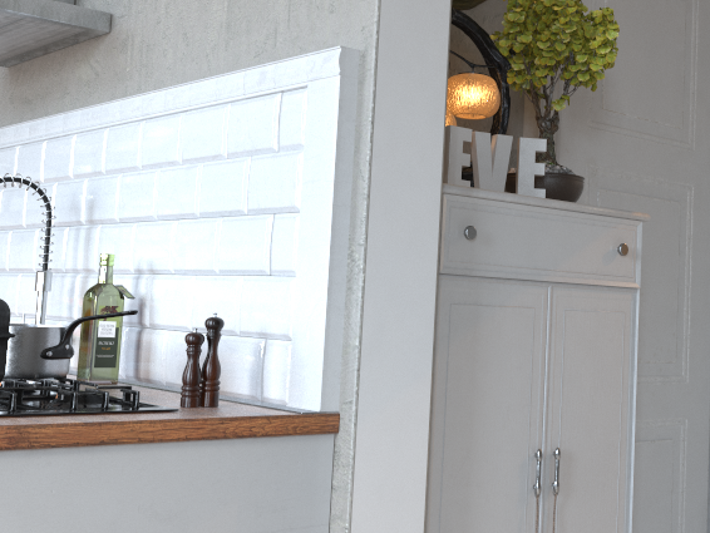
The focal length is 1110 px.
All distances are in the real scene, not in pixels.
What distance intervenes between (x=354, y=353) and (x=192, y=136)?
0.71 metres

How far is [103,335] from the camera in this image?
249cm

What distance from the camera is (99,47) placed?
2.98 metres

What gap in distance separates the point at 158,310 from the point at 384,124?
2.50ft

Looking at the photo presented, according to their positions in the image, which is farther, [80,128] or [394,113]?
[80,128]

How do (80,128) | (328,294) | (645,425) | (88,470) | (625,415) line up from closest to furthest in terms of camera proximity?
(88,470), (328,294), (625,415), (80,128), (645,425)

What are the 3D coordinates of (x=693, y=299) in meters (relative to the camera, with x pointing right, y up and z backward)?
(1.02, -0.10, -3.29)

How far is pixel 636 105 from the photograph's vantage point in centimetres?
313

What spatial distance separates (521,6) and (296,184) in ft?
2.61

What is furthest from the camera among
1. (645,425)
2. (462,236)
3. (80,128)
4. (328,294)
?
(645,425)

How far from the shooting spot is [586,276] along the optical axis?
2.41 metres

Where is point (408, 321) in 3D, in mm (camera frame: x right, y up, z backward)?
(99, -101, -2061)

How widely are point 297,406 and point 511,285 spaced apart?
1.71 ft

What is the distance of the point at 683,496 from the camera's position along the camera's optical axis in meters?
3.26

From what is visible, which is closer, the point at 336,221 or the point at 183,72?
the point at 336,221

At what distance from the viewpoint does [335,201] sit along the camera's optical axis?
2.02 m

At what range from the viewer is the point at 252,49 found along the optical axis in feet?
7.74

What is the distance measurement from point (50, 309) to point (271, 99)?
3.54 feet

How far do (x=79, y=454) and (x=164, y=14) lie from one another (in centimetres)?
129

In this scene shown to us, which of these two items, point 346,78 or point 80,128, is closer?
point 346,78

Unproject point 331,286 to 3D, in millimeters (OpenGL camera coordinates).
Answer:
(-40, -35, -2019)

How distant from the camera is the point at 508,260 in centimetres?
227

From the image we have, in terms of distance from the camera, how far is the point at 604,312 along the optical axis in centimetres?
245
